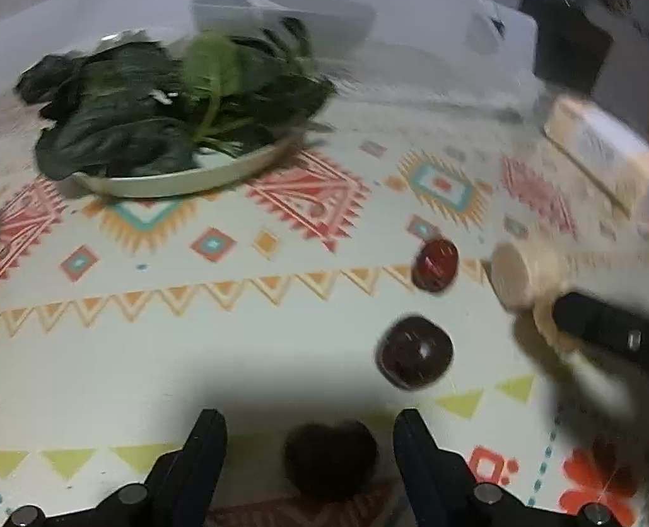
[request] Give the depth of pixel 221,424 relative to the camera.
A: 0.104 m
B: 0.223 m
[reply] A
[request] Estimate the camera's range to the tablecloth seen at 163,344.
A: 0.142 m
B: 0.243 m
[reply] A
[request] At what distance from the camera does pixel 188,450 appear?
A: 0.009 m
B: 0.019 m
C: 0.086 m
D: 0.040 m
[reply] C
[request] Find the depth of pixel 476,33.
A: 0.607 m
B: 0.100 m
C: 0.332 m
D: 0.182 m
[reply] C
[request] What's the distance to pixel 279,268 from the camera position?
A: 0.178 m
B: 0.082 m
[reply] A
[request] In the actual world, pixel 215,248 is how far from the tablecloth seen at 163,344?
A: 0.027 m
B: 0.245 m
C: 0.118 m
D: 0.057 m
[reply] D
[request] Between pixel 188,450 and pixel 397,517, what's the distance?
A: 0.039 m
B: 0.073 m
C: 0.020 m
[reply] B
[request] how far apart pixel 254,386 and pixel 279,268
A: 0.060 m
B: 0.092 m
[reply] A
